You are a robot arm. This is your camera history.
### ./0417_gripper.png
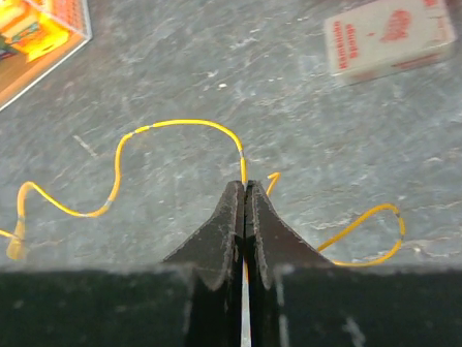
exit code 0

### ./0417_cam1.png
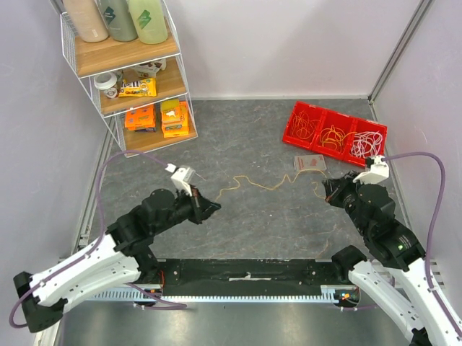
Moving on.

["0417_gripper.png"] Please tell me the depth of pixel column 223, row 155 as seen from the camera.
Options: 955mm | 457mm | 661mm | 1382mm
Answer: 457mm
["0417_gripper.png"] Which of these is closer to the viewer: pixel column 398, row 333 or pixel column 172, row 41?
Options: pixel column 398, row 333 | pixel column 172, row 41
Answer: pixel column 398, row 333
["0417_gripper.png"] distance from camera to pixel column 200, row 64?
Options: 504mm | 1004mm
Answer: 504mm
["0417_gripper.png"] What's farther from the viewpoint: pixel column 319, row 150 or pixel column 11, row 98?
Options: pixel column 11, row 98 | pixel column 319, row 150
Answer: pixel column 11, row 98
